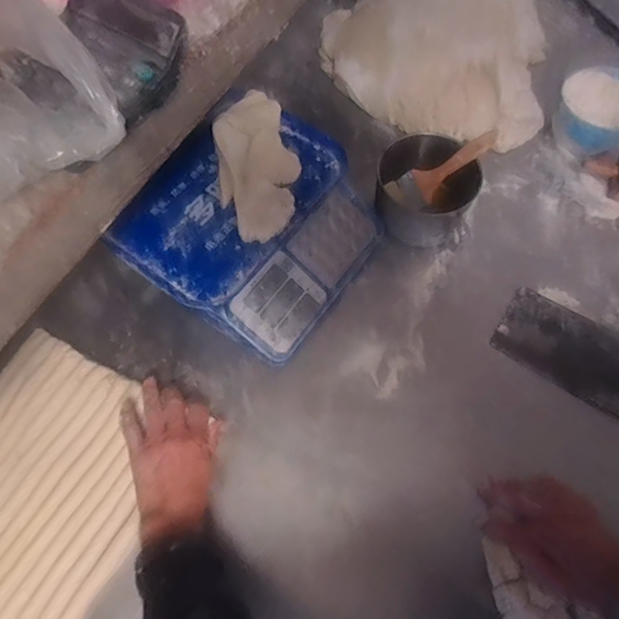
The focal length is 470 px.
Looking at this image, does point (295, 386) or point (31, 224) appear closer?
point (31, 224)

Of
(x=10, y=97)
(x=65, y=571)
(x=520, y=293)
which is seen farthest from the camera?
(x=520, y=293)

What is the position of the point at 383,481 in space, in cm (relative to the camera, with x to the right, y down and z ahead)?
(9.1, 20.8, 58.2)

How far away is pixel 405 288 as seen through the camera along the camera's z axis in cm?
68.1

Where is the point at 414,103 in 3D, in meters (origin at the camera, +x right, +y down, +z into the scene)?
(0.177, -0.345, 0.772)

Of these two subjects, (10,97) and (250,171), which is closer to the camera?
(10,97)

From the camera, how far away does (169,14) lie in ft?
1.17

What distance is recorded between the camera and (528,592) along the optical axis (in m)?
0.51

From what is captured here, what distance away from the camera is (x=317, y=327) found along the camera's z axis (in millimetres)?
641

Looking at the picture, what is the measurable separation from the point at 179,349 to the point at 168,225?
6.50 inches

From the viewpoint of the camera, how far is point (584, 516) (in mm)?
533

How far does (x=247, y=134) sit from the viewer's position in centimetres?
63.1

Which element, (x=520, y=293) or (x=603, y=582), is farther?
(x=520, y=293)

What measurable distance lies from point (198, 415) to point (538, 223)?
57.2 centimetres

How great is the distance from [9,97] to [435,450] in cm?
55.1

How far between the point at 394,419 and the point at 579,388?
0.25m

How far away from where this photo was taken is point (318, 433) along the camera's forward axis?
0.60m

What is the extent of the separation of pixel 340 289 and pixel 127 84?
37.7 cm

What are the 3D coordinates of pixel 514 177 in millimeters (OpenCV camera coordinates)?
(338, -218, 761)

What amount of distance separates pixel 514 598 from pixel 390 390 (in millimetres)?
254

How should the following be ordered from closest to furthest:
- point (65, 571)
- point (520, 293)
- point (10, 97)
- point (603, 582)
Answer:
point (10, 97)
point (603, 582)
point (65, 571)
point (520, 293)

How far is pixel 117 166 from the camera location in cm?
38.5

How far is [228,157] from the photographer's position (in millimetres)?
624
